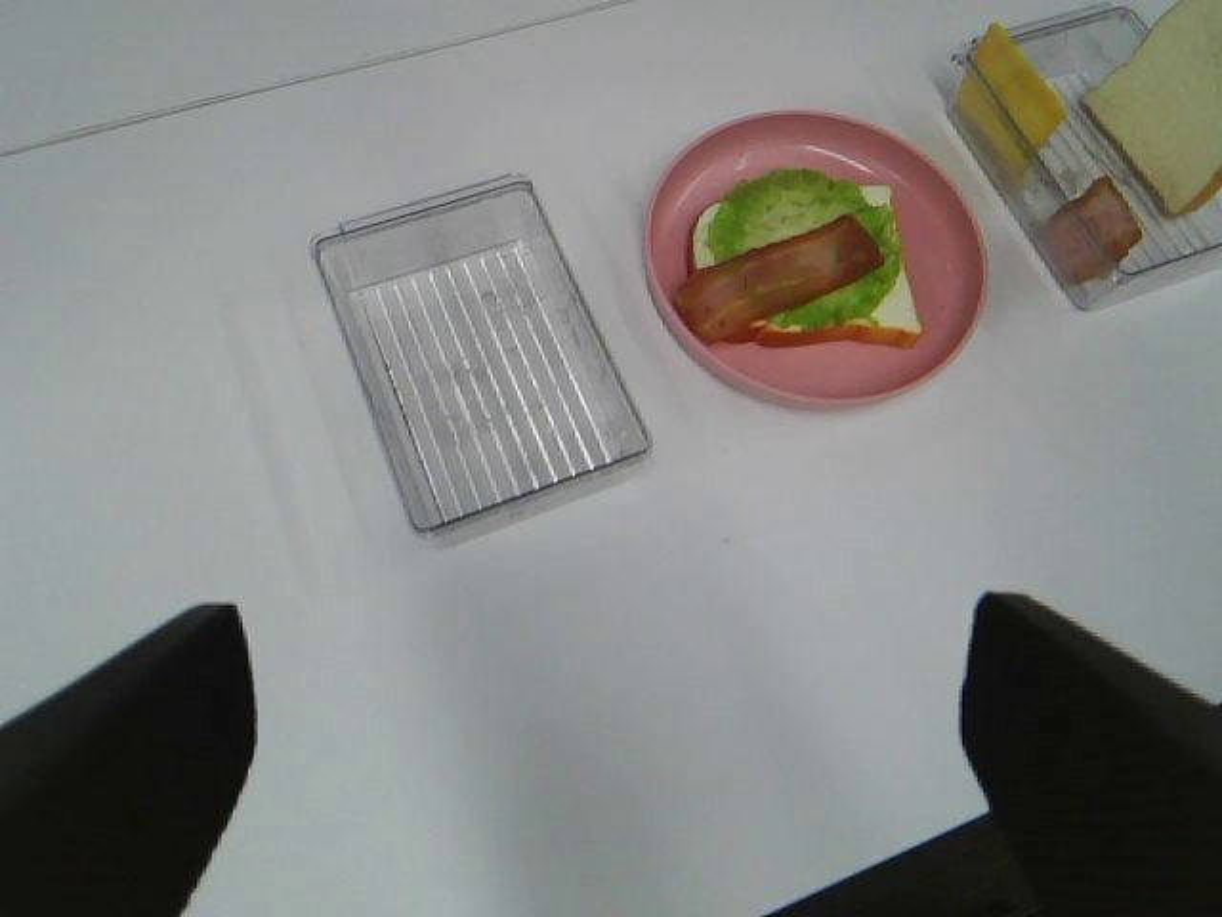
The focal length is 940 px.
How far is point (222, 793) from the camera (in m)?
0.111
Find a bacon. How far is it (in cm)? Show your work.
Position in the image: (732, 295)
Edge pixels: (683, 319), (876, 247)
Span in the image = √((876 - 683)² + (319 - 247)²) = 206 px
Actual span ≈ 12.6 cm
Distance from the camera = focal length · actual span / span in the image = 940 · 12.6 / 206 = 57.5 cm
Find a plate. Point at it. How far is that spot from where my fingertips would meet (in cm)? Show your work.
Where the fingertips would meet: pixel (606, 664), depth ≈ 12.1 cm
Plate: pixel (940, 234), depth ≈ 59.8 cm
Ahead = object depth - fingertip depth = 59.8 - 12.1 = 47.7 cm
Right of the fingertips ≈ 21.0 cm
Down from the fingertips ≈ -14.7 cm
Distance = √(ahead² + right² + down²) = √(47.7² + 21.0² + (-14.7)²) = 54.2 cm
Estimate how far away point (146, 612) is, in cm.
48.9
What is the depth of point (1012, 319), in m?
0.597
